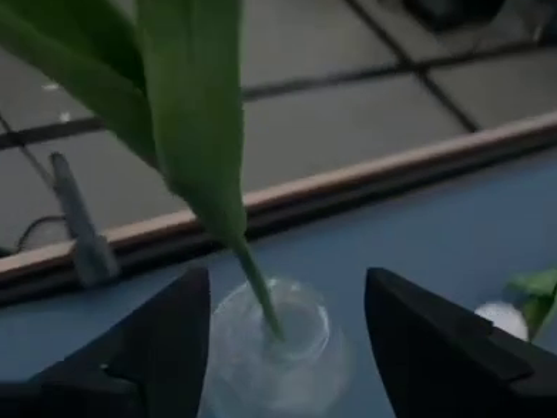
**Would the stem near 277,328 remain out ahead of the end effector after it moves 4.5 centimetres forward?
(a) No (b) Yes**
b

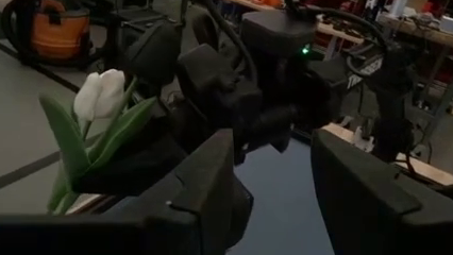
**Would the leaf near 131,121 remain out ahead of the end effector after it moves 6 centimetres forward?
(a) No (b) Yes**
b

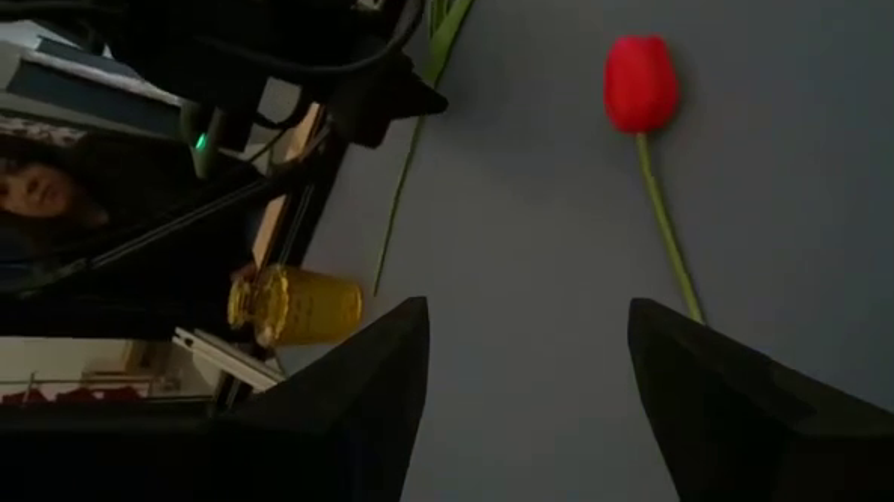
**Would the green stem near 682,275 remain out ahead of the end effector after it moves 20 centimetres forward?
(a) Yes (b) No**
b

